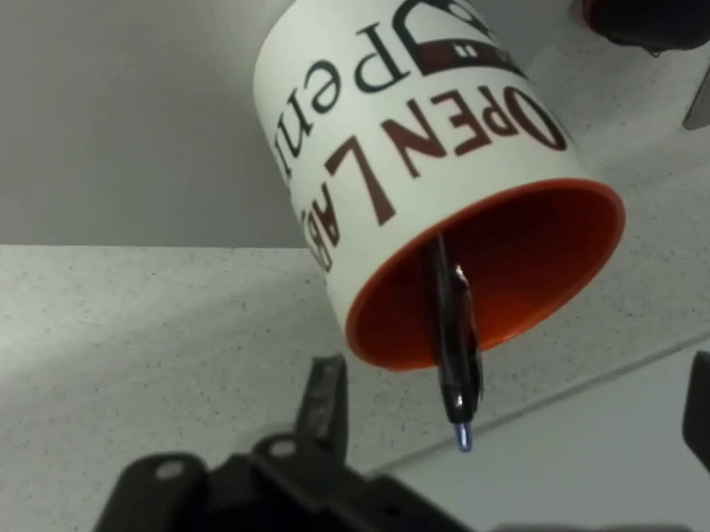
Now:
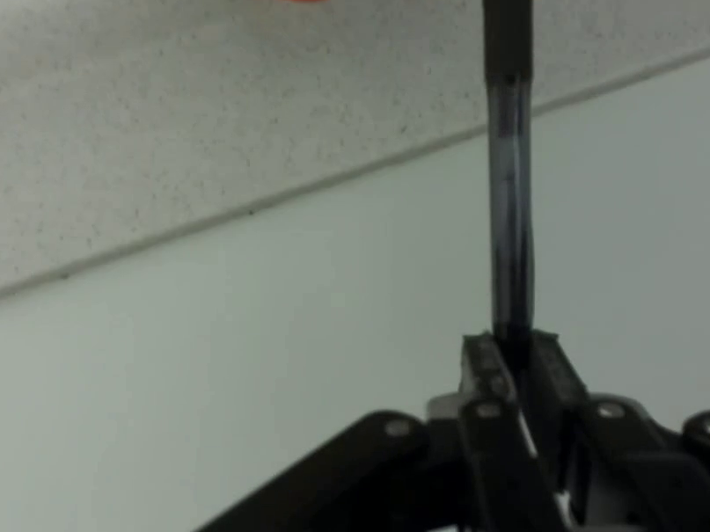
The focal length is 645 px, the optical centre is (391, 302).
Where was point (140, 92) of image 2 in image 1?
[220, 388]
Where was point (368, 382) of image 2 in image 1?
out of view
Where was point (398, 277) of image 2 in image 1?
out of view
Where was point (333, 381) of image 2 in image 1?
out of view
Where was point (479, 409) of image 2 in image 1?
on the gripper
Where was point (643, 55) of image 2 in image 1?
[672, 333]
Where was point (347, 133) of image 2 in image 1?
[406, 418]
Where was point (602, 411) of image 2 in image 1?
on the gripper
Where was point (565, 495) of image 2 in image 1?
on the gripper
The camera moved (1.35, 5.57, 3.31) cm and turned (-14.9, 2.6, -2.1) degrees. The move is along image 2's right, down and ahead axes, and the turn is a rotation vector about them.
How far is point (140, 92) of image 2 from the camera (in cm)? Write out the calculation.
Match in image 1: (220, 388)
Lens distortion: small
With the camera's turn undone = (220, 388) rotated by (14.9, -2.6, 2.1) degrees = (188, 212)
Disparity in y = 212 − 92 = 120 px
Pixels from centre = 212 − 302 = -90 px
Depth = (focal length × move down − pixels from centre × move ahead) / disparity = (645 × 5.57 − (-90) × 3.31) / 120 = (3592.65 − (-297.9)) / 120 = 3890.55 / 120 = 32.4 cm
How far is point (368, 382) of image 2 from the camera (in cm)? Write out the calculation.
Match in image 1: out of view, so can't triangulate
Estimated depth ≈ 30.6 cm
